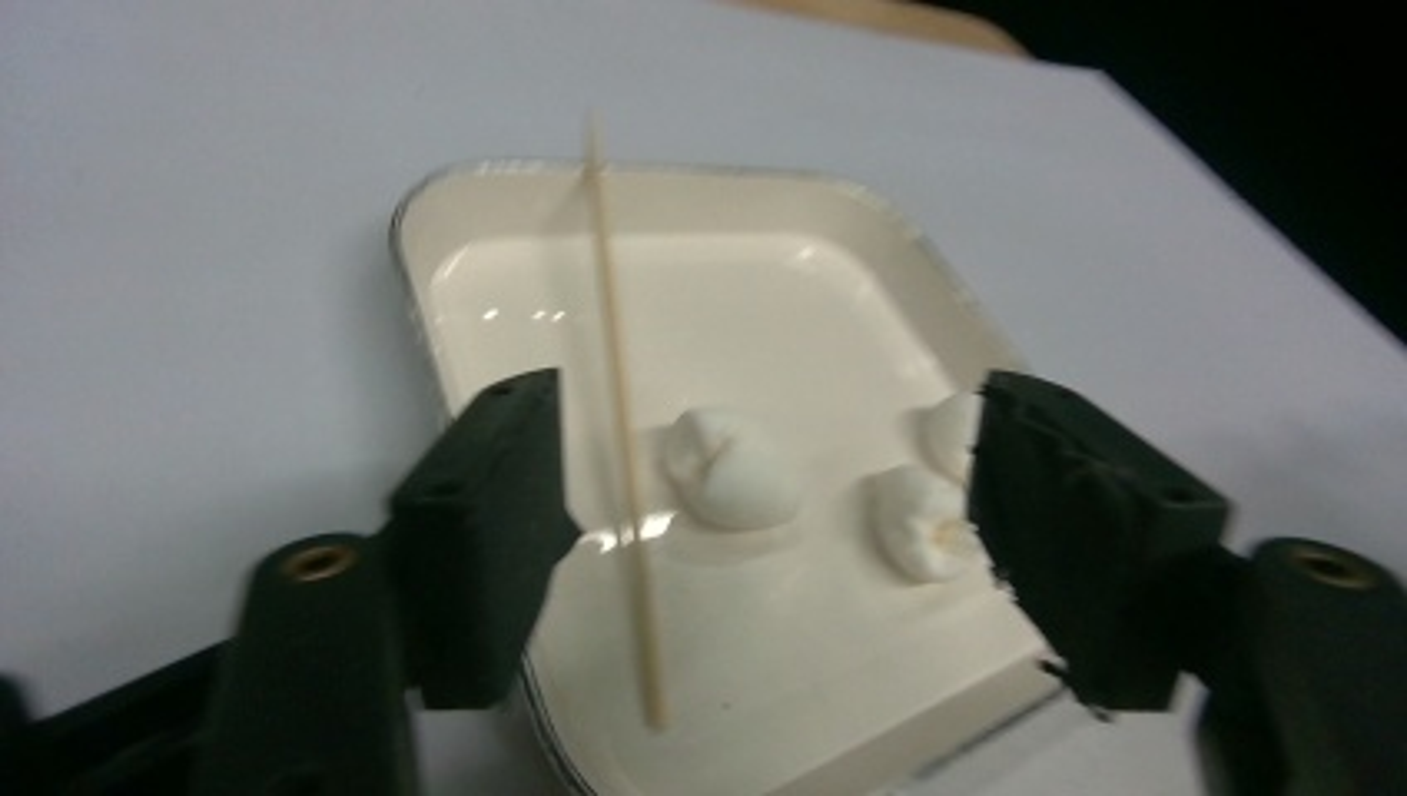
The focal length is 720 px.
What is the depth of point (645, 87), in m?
0.254
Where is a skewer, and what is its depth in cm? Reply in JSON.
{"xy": [615, 399], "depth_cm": 16.3}
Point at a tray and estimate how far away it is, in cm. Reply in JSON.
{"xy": [449, 213], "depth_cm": 16.4}
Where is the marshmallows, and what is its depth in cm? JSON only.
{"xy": [731, 469], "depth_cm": 14.5}
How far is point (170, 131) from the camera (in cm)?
16.6
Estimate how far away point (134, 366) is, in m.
0.129
